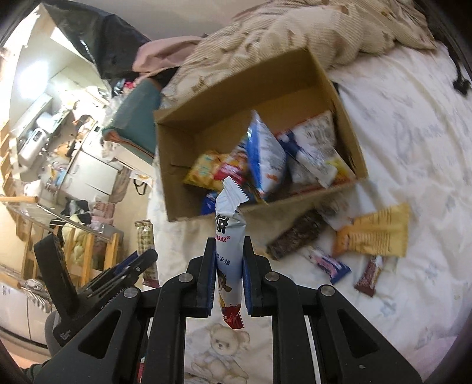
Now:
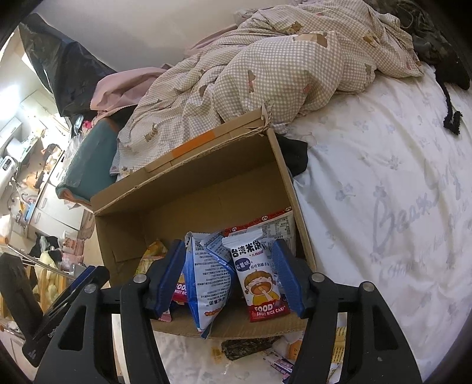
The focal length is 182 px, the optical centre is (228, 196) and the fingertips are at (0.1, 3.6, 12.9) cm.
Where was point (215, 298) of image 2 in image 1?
[275, 165]
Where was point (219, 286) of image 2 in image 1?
[278, 156]
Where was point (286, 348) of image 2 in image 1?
[332, 238]
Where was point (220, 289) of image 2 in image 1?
[279, 160]
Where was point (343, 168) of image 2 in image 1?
[368, 100]
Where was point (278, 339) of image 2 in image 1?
[323, 231]
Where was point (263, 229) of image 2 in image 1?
[309, 124]
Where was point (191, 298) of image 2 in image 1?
[253, 161]
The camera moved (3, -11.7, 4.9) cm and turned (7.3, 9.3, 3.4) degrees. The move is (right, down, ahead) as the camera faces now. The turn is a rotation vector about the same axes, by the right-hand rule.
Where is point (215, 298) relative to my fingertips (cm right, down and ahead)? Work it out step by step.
In image 1: (275, 165)
Lens distortion: too large to triangulate
Depth by eye ≈ 16.6 cm
Right of the camera ≈ -1.3 cm
Down from the camera ≈ 10.5 cm
From the fingertips = (right, down, depth) - fingertips = (-1.3, 10.5, 16.6) - (0.1, 3.6, 12.9) = (-1.4, 6.9, 3.7) cm
Would the fingertips close on that exact spot? no
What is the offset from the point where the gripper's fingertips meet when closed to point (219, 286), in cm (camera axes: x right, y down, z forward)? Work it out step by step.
In image 1: (278, 156)
Lens distortion: too large to triangulate
Depth by eye ≈ 17.4 cm
Right of the camera ≈ -1.0 cm
Down from the camera ≈ 9.3 cm
From the fingertips = (right, down, depth) - fingertips = (-1.0, 9.3, 17.4) - (0.1, 3.6, 12.9) = (-1.1, 5.7, 4.5) cm
Would the fingertips close on that exact spot? no
